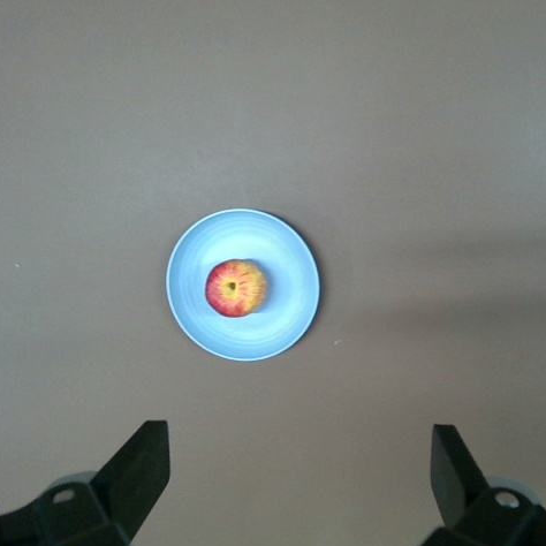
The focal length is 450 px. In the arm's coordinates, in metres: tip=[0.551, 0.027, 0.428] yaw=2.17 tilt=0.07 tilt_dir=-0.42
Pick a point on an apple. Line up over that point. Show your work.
Apple: pixel (235, 288)
Going straight down, the gripper lands at: (341, 287)
Offset right in the picture ≈ -0.125 m
Offset up in the picture ≈ 0.008 m
Picture right, in the arm's axes = (cos(yaw), sin(yaw)) = (cos(2.17), sin(2.17)) = (-0.564, 0.826)
Picture up, in the arm's axes = (-sin(yaw), cos(yaw)) = (-0.826, -0.564)
Move = offset right × picture right + offset up × picture up = -0.125 × (-0.564, 0.826) + 0.008 × (-0.826, -0.564) = (0.064, -0.108) m
Goal = tip + move = (0.551, 0.027) + (0.064, -0.108) = (0.615, -0.081) m
Length of the move = √(0.064² + (-0.108)²) = 0.126 m
Lined up before moving (within 0.02 m)? 0.126 ≥ 0.02, so no
